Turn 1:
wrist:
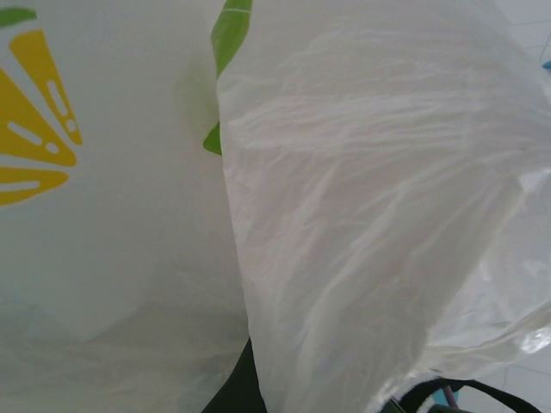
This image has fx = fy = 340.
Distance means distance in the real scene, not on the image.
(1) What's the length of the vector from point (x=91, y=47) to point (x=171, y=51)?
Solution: 6 centimeters
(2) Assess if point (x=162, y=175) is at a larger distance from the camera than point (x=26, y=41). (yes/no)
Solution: Yes
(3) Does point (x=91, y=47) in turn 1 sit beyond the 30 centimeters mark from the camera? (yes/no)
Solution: No
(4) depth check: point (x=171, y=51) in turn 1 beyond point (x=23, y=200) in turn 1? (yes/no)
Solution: Yes
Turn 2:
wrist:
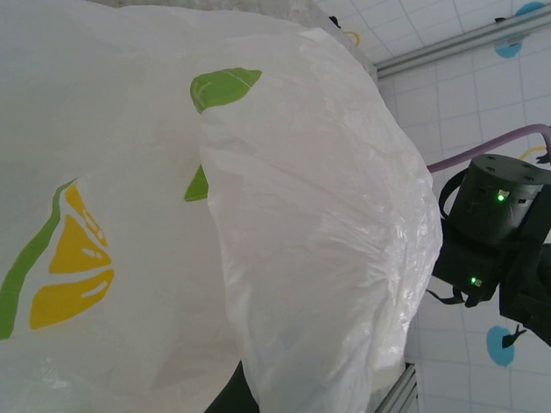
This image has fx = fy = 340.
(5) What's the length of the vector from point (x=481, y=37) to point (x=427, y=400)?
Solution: 83 centimeters
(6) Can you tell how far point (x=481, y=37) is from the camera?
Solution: 73 centimeters
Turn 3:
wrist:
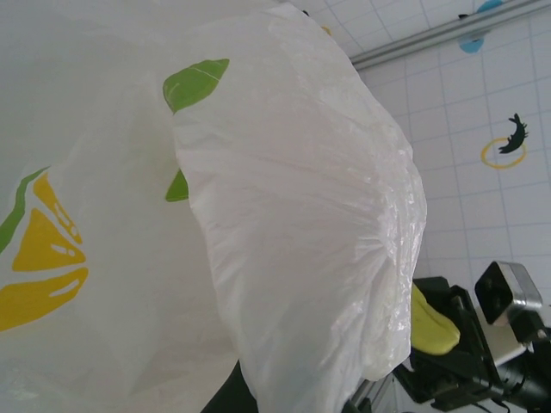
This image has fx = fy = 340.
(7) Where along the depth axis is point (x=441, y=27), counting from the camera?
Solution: 75 centimeters
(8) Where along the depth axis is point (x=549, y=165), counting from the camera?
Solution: 68 centimeters
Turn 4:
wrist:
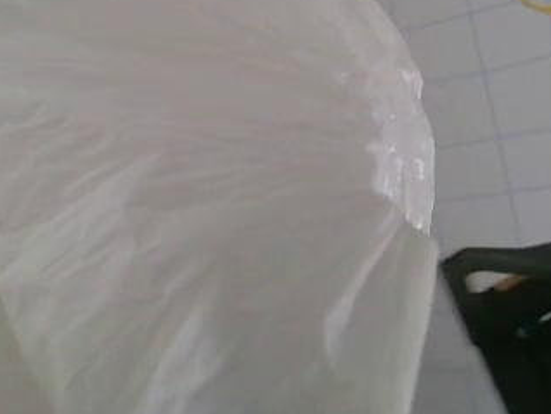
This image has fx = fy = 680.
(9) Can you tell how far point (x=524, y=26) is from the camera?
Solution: 79 centimeters
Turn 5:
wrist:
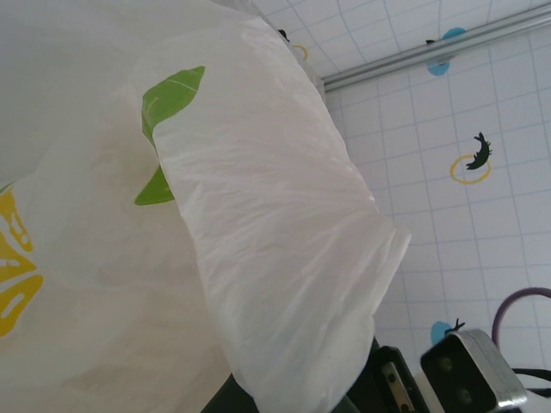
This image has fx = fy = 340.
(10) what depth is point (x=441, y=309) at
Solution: 76 centimeters
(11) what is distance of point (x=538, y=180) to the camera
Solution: 70 centimeters
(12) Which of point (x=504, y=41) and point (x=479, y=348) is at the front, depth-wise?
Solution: Point (x=479, y=348)
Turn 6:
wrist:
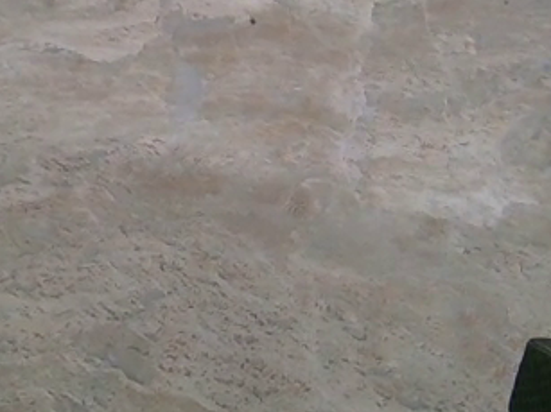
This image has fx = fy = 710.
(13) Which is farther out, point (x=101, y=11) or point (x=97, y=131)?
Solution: Point (x=101, y=11)
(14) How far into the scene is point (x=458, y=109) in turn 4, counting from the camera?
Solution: 82 centimeters
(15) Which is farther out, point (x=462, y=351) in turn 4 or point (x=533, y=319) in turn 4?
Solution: Point (x=462, y=351) in turn 4
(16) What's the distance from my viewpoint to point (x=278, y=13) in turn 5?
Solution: 63 centimeters
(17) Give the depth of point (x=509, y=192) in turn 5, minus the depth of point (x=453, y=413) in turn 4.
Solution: -15 centimeters
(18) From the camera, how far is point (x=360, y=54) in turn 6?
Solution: 23 centimeters
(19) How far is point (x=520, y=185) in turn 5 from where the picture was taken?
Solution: 71 centimeters
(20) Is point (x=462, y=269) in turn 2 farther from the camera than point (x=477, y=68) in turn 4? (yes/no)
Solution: No
